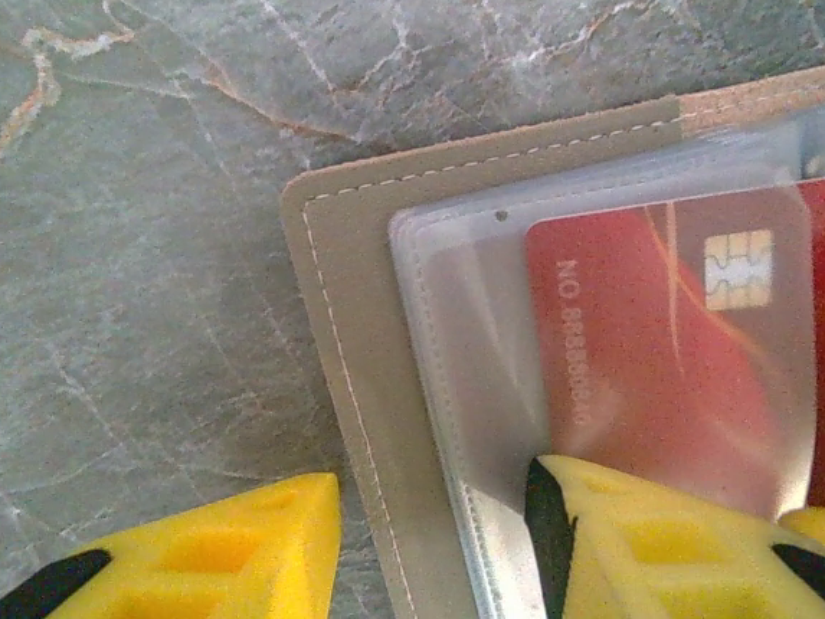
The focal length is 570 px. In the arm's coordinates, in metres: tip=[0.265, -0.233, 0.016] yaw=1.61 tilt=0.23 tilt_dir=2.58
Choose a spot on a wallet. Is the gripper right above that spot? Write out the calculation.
Wallet: pixel (341, 208)
Where the gripper would land: (434, 474)
Gap right in the picture ≈ -0.012 m
Gap up in the picture ≈ 0.046 m
Picture right, in the arm's axes = (cos(yaw), sin(yaw)) = (cos(1.61), sin(1.61)) = (-0.039, 0.999)
Picture up, in the arm's axes = (-sin(yaw), cos(yaw)) = (-0.999, -0.039)
Move = gap right × picture right + gap up × picture up = -0.012 × (-0.039, 0.999) + 0.046 × (-0.999, -0.039) = (-0.045, -0.014) m
Target = tip + move = (0.265, -0.233) + (-0.045, -0.014) = (0.220, -0.247) m
Length of the move = √((-0.045)² + (-0.014)²) = 0.047 m
Lined up (within 0.02 m)? 0.047 ≥ 0.02, so no
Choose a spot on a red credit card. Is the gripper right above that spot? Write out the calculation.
Red credit card: pixel (674, 317)
Where the gripper would land: (434, 474)
Gap right in the picture ≈ 0.035 m
Gap up in the picture ≈ 0.030 m
Picture right, in the arm's axes = (cos(yaw), sin(yaw)) = (cos(1.61), sin(1.61)) = (-0.039, 0.999)
Picture up, in the arm's axes = (-sin(yaw), cos(yaw)) = (-0.999, -0.039)
Move = gap right × picture right + gap up × picture up = 0.035 × (-0.039, 0.999) + 0.030 × (-0.999, -0.039) = (-0.031, 0.034) m
Target = tip + move = (0.265, -0.233) + (-0.031, 0.034) = (0.234, -0.199) m
Length of the move = √((-0.031)² + 0.034²) = 0.046 m
Lined up (within 0.02 m)? 0.046 ≥ 0.02, so no
